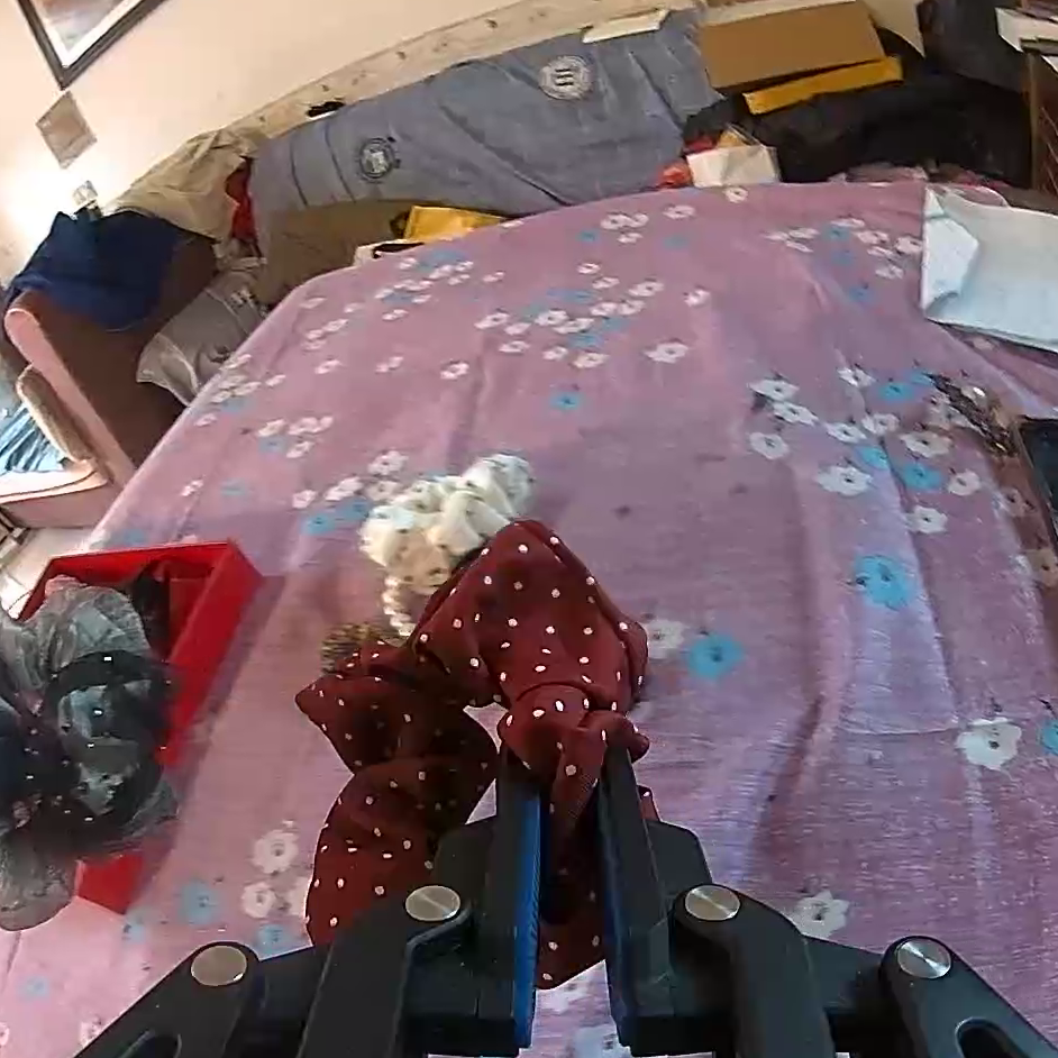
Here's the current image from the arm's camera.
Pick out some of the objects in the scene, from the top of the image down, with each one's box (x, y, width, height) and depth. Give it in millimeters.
cream scrunchie: [361, 454, 172, 183], 345 mm
red box: [19, 542, 243, 371], 381 mm

